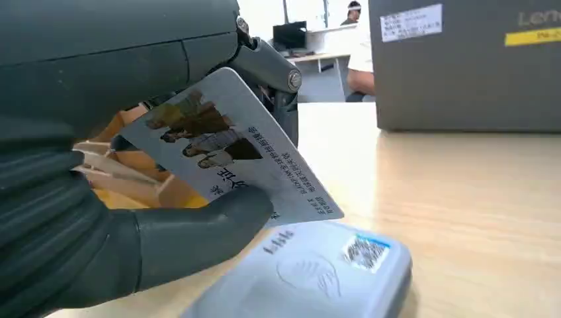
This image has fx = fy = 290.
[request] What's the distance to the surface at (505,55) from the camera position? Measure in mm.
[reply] ~299 millimetres
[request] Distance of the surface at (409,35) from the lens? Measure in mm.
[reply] ~329 millimetres
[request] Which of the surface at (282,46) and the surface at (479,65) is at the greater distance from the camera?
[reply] the surface at (282,46)
